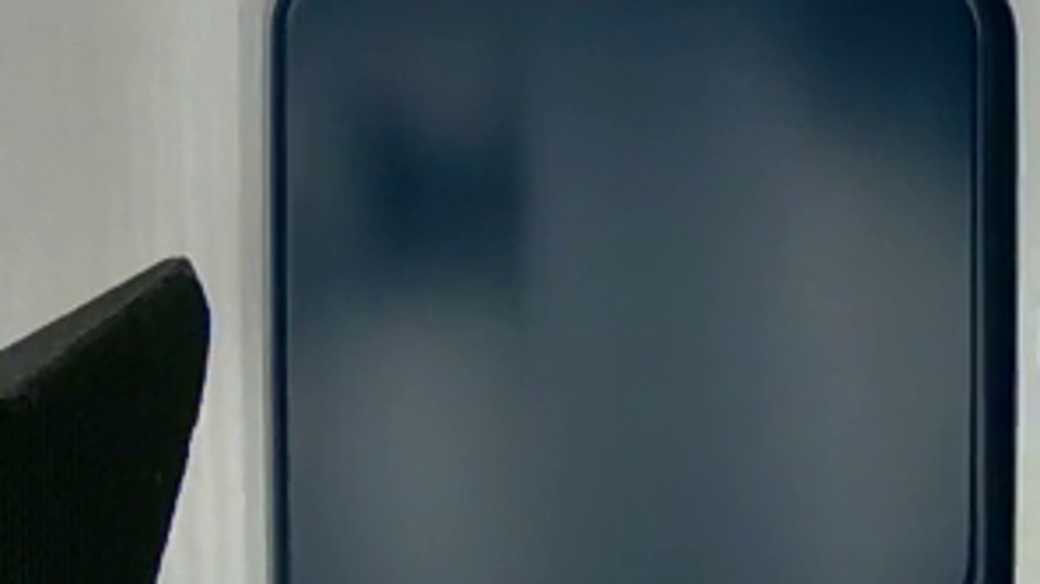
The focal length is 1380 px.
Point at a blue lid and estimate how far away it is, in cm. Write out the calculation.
Position in the image: (646, 431)
Opposite edges: (278, 339), (1013, 339)
Apparent size = 1013 - 278 = 735 px
True size ~ 18.7 cm
Distance = focal length * true size / apparent size = 1380 * 18.7 / 735 = 35.1 cm
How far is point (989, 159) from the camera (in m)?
0.360
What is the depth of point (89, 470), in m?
0.117
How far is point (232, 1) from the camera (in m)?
0.308
